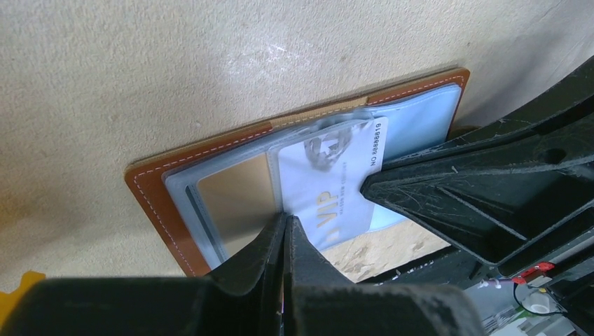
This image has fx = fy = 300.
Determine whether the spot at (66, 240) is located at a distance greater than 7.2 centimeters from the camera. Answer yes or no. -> yes
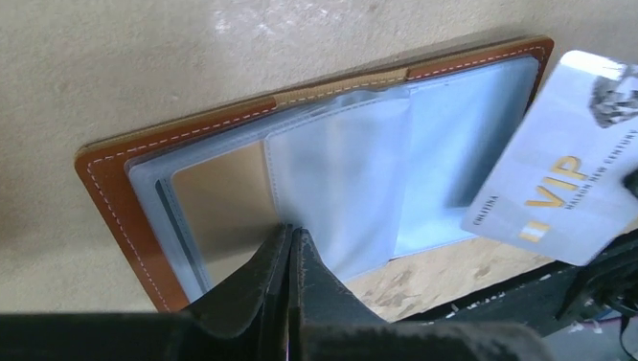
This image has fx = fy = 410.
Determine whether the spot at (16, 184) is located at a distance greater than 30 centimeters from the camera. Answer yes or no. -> no
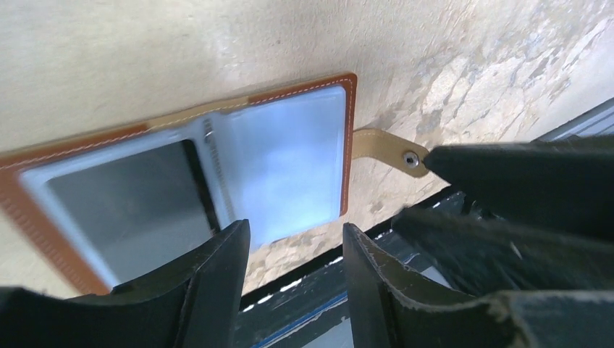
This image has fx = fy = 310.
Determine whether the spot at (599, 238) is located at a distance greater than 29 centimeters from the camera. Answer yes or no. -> no
